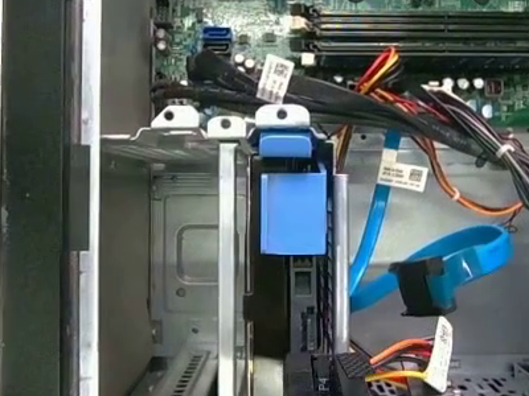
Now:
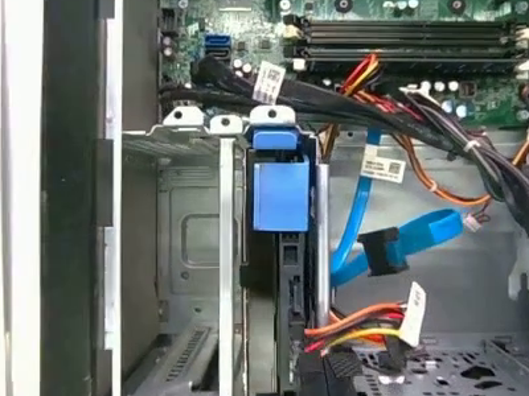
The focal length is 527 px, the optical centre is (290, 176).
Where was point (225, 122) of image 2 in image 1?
[225, 123]
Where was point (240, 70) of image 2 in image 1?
[242, 65]
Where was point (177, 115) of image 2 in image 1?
[168, 116]
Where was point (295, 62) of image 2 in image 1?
[303, 57]
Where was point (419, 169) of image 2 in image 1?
[441, 176]
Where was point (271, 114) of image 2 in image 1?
[281, 114]
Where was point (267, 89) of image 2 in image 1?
[273, 86]
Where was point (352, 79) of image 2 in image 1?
[369, 76]
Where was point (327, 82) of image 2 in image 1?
[338, 79]
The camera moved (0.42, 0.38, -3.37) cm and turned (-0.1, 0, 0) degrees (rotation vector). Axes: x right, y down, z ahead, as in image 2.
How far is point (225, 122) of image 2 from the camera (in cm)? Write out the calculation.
Match in image 1: (225, 123)
Lens distortion: small
Without the rotation = (225, 123) rotated by (0.1, 0, 0) degrees = (225, 122)
Shift in x = 225 − 225 = 0 px, too small to triangulate
Estimated depth ≈ 20.4 cm
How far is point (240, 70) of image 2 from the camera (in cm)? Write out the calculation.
Match in image 1: (242, 65)
Lens distortion: small
Without the rotation = (242, 65) rotated by (0.1, 0, 0) degrees = (242, 64)
Shift in y = 64 − 70 = -6 px, too small to triangulate
Estimated depth ≈ 34.1 cm
